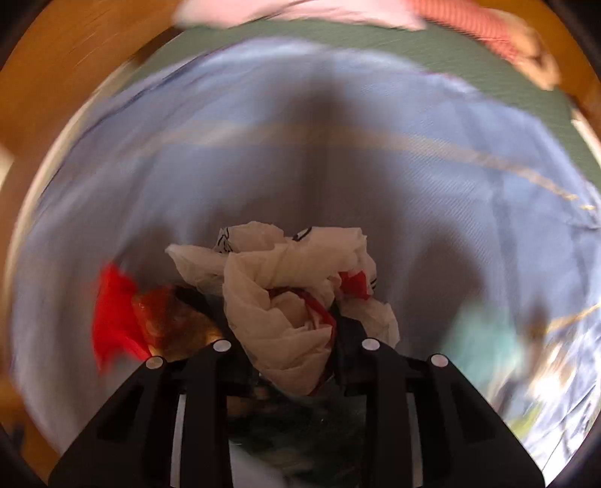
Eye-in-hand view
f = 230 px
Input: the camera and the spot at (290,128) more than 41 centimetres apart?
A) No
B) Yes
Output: A)
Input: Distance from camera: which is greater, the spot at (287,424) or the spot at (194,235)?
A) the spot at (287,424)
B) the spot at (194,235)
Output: B)
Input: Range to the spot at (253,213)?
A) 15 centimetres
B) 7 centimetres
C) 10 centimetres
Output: A)
